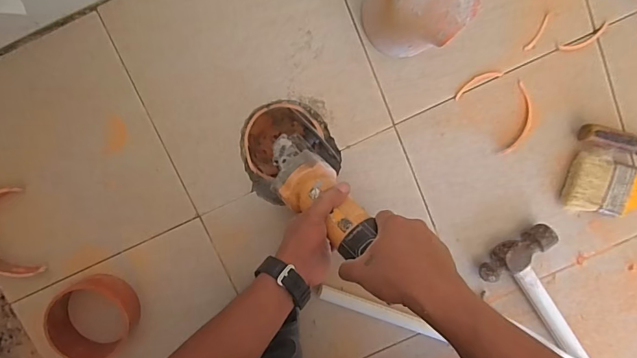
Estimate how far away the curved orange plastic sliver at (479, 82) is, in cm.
54.4
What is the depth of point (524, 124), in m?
0.551
